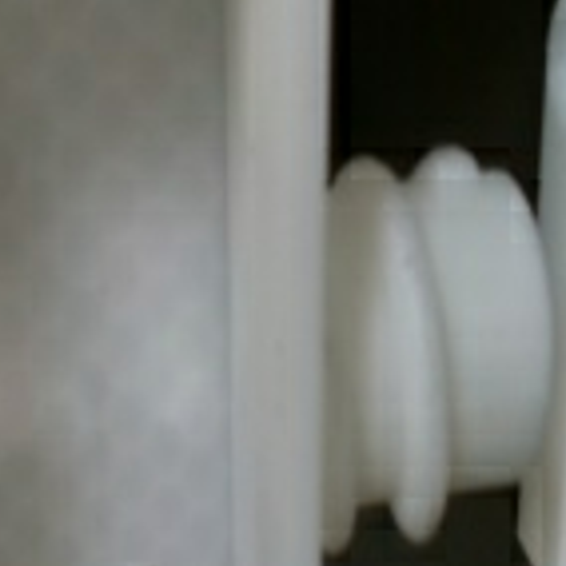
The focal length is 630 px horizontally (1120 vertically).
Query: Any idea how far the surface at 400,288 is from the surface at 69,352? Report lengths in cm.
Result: I get 5.5 cm.
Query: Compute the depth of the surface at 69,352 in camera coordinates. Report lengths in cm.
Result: Close to 9.4 cm.
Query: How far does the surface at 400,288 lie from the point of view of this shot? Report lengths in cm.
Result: The camera is 6.2 cm from the surface at 400,288.
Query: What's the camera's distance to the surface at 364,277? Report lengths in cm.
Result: Around 6.3 cm.
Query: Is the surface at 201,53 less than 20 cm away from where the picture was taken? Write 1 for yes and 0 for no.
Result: 1
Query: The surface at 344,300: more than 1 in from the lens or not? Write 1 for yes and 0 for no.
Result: 1
